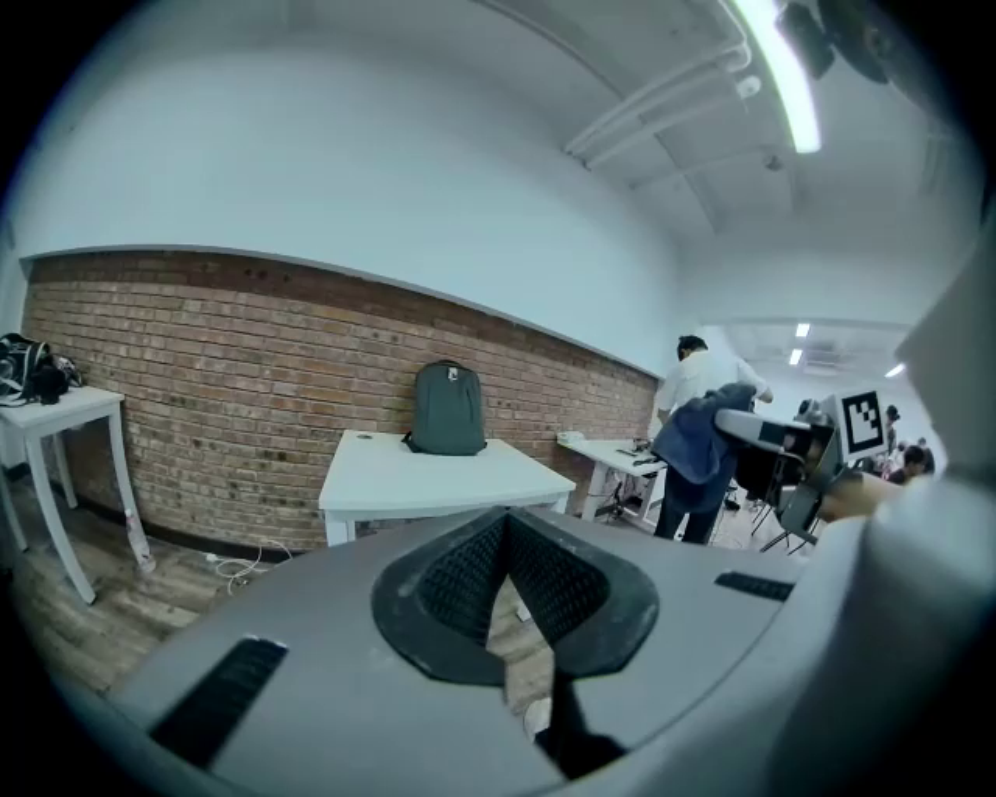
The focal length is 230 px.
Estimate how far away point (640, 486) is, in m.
2.254
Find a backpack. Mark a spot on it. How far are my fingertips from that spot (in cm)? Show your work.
Where the fingertips would meet: pixel (518, 502), depth: about 11.0 cm
Backpack: pixel (448, 410), depth: about 91.3 cm
Forward = object depth - fingertip depth = 91.3 - 11.0 = 80.3 cm
Right of the fingertips: about -22.1 cm
Down from the fingertips: about 0.6 cm
Distance = sqrt(forward^2 + right^2 + down^2) = sqrt(80.3^2 + (-22.1)^2 + 0.6^2) = 83.3 cm
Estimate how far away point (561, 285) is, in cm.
126.3
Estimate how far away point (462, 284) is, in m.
0.982
